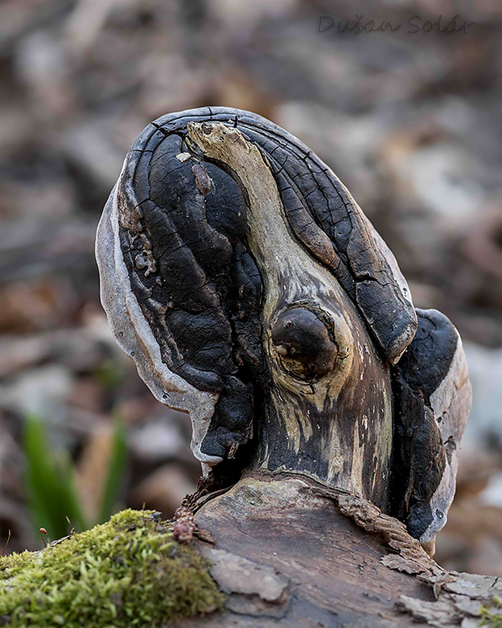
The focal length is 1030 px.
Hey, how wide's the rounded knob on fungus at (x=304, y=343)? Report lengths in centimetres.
About 1.8 cm, judging by the image.
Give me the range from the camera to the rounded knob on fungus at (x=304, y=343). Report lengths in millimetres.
317 mm or so.
